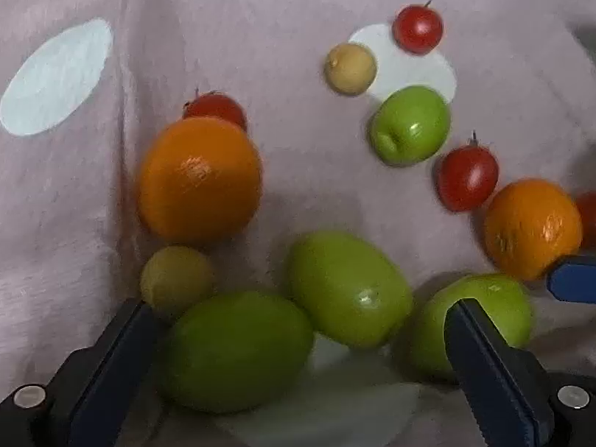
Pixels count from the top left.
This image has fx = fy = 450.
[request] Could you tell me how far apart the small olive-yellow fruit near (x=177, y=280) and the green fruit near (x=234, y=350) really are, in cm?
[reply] 3.4 cm
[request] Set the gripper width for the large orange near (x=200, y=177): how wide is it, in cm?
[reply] 4.3 cm
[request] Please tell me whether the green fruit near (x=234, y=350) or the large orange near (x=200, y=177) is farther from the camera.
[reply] The large orange
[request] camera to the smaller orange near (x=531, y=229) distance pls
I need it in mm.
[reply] 163 mm
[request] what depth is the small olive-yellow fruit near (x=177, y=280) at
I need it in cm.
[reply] 13.7 cm
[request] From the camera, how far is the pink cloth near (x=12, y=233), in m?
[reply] 0.141 m
